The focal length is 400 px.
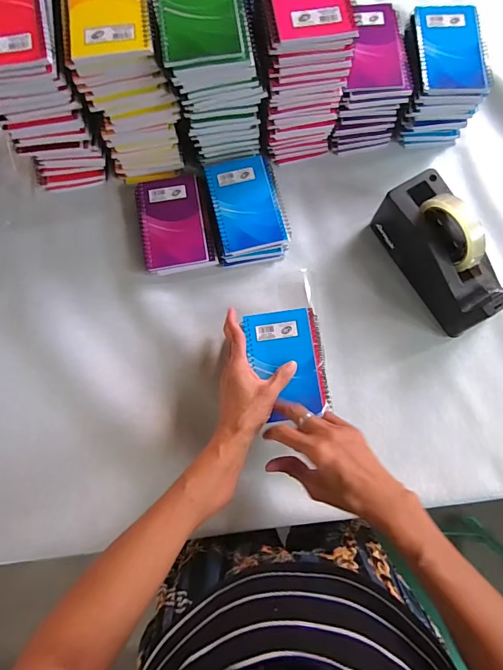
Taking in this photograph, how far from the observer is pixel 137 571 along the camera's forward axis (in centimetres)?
35.0

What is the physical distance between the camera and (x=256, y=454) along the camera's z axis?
505 mm

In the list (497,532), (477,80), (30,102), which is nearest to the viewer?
(30,102)

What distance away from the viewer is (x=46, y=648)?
0.309m

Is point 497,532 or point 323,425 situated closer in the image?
point 323,425

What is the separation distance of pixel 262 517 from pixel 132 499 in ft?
0.533

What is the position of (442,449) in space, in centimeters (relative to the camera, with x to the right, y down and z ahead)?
(24.8, 14.7, 51.3)

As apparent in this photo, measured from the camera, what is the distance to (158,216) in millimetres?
547

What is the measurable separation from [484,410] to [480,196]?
12.59 inches

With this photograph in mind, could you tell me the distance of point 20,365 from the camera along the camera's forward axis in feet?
1.834

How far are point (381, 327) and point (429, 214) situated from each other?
0.161 metres

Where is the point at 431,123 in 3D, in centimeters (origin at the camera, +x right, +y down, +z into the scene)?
(27.0, -31.7, 56.4)

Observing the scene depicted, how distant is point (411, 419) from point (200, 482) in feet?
0.968

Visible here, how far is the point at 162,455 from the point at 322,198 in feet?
1.407

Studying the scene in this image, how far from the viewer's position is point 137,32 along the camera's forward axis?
1.301ft

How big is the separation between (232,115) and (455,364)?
0.442 meters

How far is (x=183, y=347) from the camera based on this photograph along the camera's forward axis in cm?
54.0

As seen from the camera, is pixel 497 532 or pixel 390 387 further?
pixel 497 532

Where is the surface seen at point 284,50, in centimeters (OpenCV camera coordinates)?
(3.5, -29.8, 39.7)

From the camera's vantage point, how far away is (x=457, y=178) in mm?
588

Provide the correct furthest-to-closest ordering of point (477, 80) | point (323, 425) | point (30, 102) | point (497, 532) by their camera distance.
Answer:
point (497, 532) → point (477, 80) → point (30, 102) → point (323, 425)

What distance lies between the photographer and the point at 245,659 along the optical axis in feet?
1.092
